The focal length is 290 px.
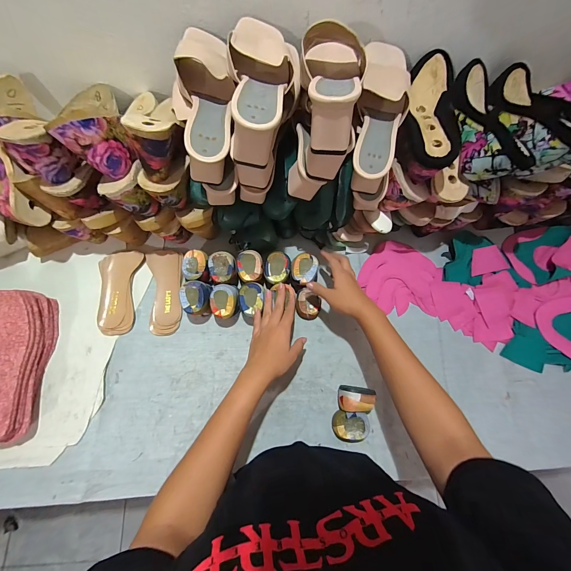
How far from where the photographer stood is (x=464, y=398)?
1.766 ft

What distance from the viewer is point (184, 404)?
52.2cm

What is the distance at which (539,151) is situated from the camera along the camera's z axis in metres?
0.406

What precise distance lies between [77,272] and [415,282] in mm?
692

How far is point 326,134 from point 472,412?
1.781 feet

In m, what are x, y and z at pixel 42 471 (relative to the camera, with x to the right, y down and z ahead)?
(-0.396, 0.304, 0.471)

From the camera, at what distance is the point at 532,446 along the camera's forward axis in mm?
515

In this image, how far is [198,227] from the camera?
0.511 metres

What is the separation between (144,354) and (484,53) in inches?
31.60

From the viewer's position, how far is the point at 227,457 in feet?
1.169

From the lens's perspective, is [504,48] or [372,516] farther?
[504,48]

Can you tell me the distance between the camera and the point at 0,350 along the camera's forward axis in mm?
473

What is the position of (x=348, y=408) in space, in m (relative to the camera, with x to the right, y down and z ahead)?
(0.106, 0.208, 0.487)

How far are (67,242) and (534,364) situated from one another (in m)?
0.939

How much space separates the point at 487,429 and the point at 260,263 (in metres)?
0.511

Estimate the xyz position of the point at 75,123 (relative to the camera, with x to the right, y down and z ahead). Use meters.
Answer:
(-0.262, -0.202, 0.359)

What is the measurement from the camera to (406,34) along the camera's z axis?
17.57 inches

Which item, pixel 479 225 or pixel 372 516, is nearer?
pixel 372 516

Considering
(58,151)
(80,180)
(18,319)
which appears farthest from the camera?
(18,319)

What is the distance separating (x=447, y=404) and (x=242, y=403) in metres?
0.264

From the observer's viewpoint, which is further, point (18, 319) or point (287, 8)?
point (18, 319)

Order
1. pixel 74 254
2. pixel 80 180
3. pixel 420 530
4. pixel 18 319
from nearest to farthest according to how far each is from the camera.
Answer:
pixel 420 530 < pixel 80 180 < pixel 18 319 < pixel 74 254

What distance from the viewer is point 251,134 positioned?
320 mm
